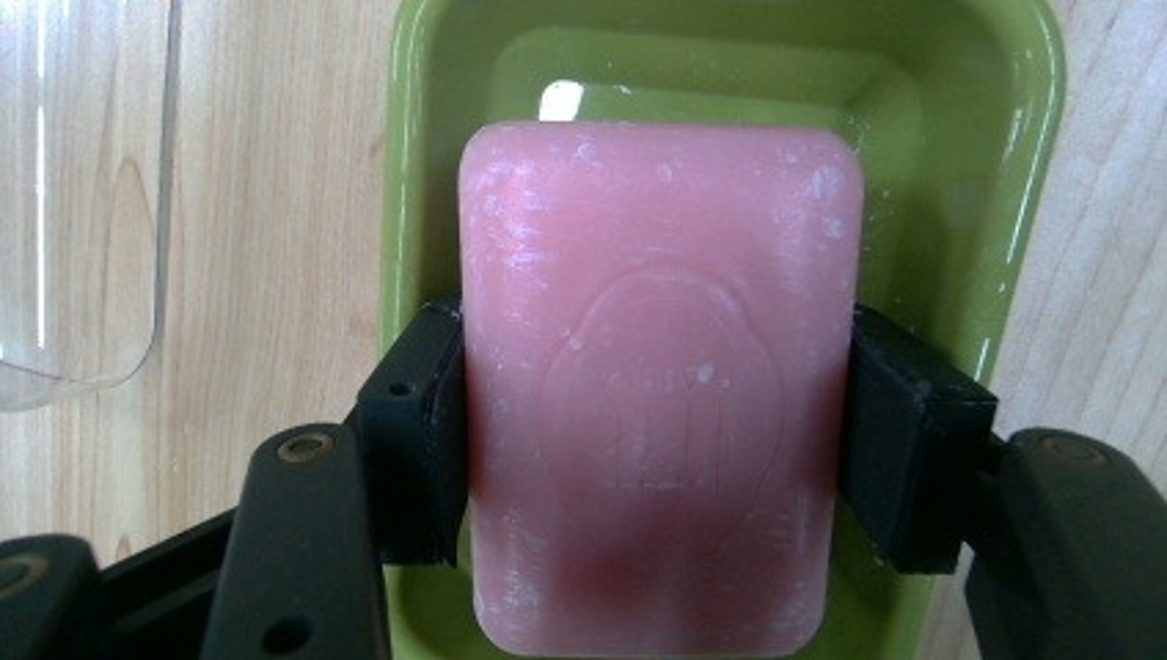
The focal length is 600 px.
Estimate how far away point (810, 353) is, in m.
0.07
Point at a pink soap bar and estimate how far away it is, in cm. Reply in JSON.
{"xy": [661, 237], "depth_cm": 6.8}
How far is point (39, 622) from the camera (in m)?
0.05
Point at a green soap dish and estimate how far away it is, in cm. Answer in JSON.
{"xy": [928, 75], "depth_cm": 8.8}
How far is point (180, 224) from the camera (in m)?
0.13
